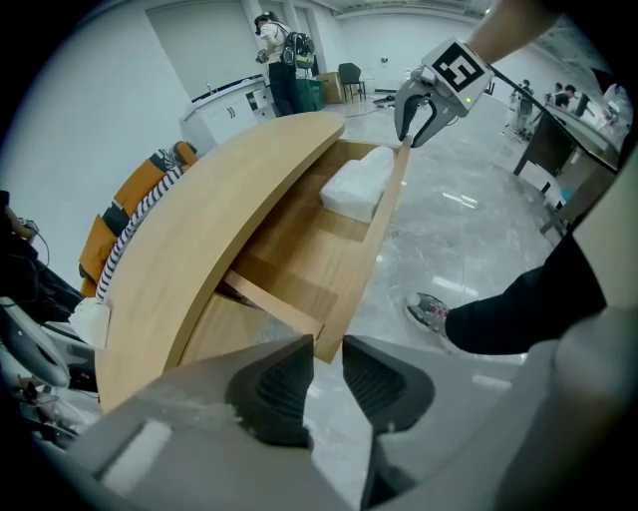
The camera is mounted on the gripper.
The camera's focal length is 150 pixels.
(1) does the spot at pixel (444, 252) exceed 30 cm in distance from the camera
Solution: Yes
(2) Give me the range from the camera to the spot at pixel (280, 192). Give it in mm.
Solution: 168 mm
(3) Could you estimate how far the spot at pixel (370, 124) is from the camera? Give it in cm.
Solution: 129.2 cm
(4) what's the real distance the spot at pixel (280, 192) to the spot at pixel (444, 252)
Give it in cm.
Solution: 65.9 cm
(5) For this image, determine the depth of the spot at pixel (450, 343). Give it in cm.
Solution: 37.2 cm
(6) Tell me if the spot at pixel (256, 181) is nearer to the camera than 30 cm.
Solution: Yes
